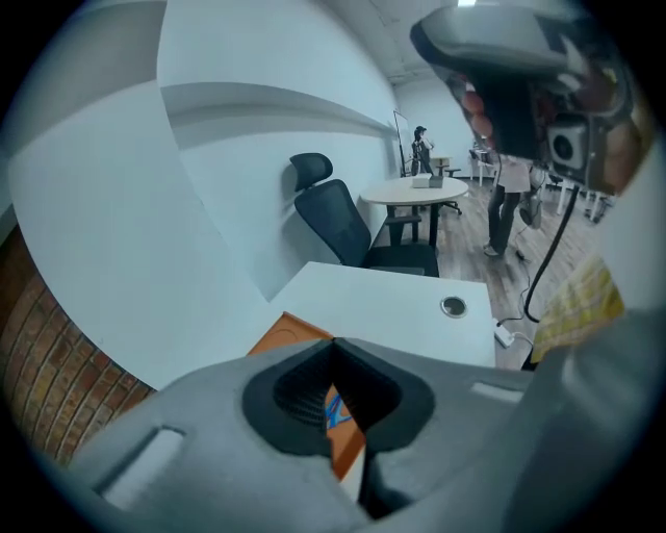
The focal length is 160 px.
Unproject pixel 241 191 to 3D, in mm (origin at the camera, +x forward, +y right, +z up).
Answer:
(545, -363, 294)

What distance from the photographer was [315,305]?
0.44 metres

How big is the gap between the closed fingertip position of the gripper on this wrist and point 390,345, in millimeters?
243

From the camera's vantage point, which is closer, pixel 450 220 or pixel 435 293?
pixel 435 293

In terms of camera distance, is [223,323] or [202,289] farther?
[223,323]

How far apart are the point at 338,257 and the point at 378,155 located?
1.91 m

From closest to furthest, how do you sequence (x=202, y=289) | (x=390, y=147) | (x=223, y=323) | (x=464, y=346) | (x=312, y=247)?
(x=464, y=346) < (x=202, y=289) < (x=223, y=323) < (x=312, y=247) < (x=390, y=147)

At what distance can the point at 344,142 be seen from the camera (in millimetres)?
1142

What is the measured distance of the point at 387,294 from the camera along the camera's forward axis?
1.314 feet

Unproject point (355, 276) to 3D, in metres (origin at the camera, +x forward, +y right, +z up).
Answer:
(0.494, 0.073, -0.039)

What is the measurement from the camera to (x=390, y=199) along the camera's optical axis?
106.2cm

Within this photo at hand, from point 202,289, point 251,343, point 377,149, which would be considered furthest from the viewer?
point 377,149

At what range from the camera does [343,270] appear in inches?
21.17

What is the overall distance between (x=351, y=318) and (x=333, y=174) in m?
1.05

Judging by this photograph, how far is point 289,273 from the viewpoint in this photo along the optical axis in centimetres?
82.1

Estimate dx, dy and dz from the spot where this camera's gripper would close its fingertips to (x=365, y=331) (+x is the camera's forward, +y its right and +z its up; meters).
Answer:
(0.225, 0.067, -0.099)

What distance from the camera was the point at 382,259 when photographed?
1.02m

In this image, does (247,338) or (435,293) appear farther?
(247,338)

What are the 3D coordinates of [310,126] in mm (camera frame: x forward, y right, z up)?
(795, -137, 869)

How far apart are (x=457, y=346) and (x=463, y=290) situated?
152 millimetres

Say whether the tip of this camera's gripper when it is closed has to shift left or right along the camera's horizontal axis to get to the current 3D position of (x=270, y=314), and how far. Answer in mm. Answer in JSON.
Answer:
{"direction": "left", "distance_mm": 206}

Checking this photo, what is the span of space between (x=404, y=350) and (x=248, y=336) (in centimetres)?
43.4

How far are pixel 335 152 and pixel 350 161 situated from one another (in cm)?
24.3

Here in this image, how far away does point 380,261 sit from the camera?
39.68 inches

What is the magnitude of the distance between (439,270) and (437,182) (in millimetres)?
773

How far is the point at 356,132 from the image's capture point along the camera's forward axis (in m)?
1.30

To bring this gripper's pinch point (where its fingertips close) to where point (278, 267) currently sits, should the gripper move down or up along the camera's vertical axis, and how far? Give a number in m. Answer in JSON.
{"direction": "up", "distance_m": 0.040}
